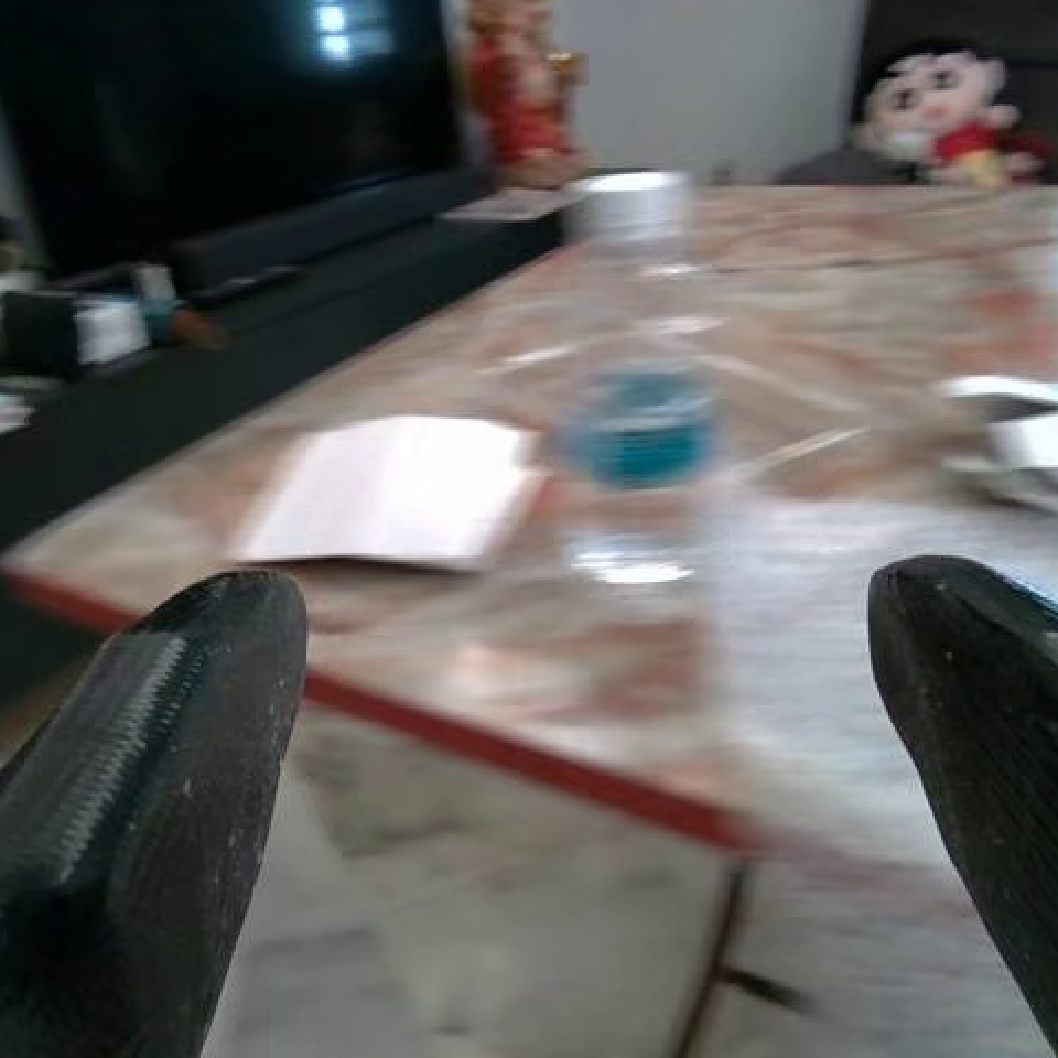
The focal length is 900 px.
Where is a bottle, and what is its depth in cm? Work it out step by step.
Location: (638, 435)
Endpoints: (638, 175), (638, 585)
Apparent span = 585 - 175 = 410 px
Real span ≈ 13.6 cm
Depth = focal length * real span / apparent span = 900 * 13.6 / 410 = 29.9 cm
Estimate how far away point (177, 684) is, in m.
0.07
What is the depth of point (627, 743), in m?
0.25
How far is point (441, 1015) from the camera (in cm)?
89.2
